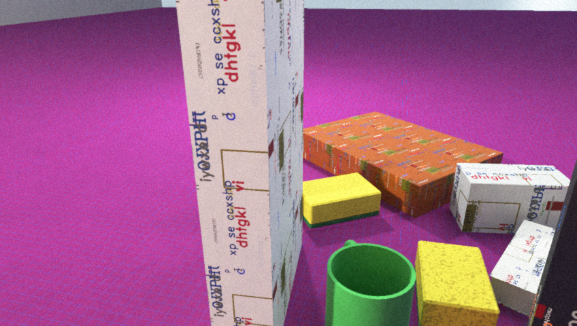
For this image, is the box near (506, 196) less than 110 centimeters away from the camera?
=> yes
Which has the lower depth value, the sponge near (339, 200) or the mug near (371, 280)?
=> The mug, by the look of it.
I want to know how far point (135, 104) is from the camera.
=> I'd estimate 110.5 centimeters.
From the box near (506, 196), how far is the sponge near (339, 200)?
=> Just about 20.6 centimeters.
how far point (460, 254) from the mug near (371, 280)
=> Approximately 11.2 centimeters.
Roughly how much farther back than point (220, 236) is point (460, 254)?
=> Approximately 12.5 centimeters.
